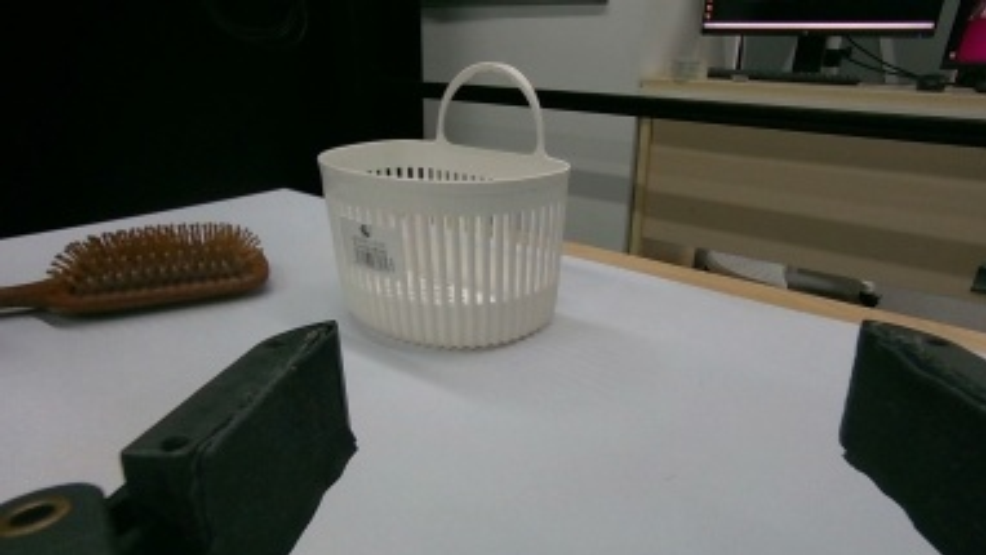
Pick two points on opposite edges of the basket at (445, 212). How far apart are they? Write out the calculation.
True size ≈ 13.8 cm
Edge pixels: (333, 232), (567, 189)
Apparent size = √((567 − 333)² + (232 − 189)²) = 238 px
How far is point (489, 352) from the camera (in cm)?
33.2
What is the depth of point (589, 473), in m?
0.237
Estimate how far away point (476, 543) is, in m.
0.201
